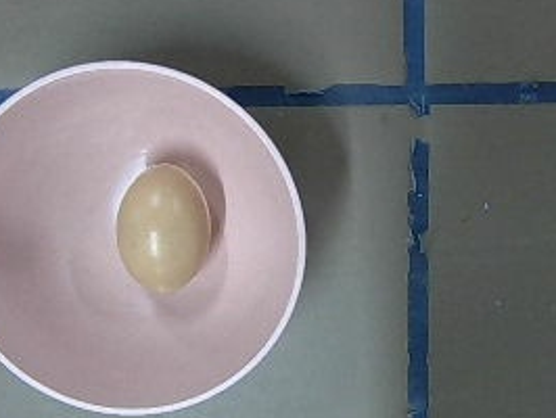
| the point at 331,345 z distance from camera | 480 millimeters |
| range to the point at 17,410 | 498 millimeters |
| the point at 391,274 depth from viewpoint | 472 millimeters |
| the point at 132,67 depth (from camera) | 394 millimeters |
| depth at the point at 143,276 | 452 millimeters |
